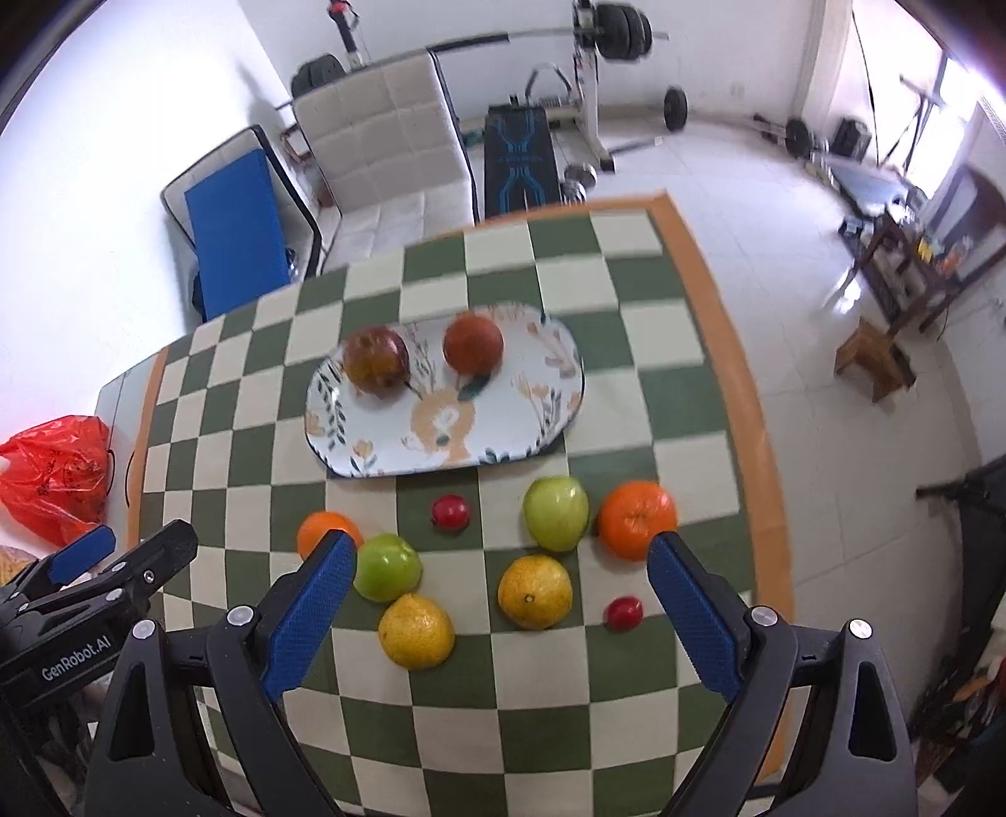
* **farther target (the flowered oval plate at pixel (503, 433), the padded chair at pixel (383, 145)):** padded chair
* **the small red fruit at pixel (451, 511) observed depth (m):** 0.316
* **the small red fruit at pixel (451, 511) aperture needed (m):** 0.034
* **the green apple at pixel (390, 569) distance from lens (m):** 0.287
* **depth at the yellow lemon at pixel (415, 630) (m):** 0.265
